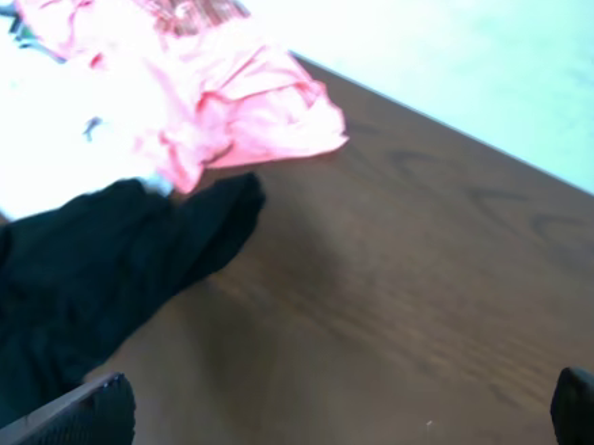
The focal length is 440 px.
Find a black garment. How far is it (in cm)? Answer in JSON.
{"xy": [30, 303], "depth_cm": 29.4}
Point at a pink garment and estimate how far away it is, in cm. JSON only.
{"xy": [220, 98], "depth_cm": 48.2}
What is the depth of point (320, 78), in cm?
57.8
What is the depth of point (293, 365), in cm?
38.6
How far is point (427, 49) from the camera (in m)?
0.534
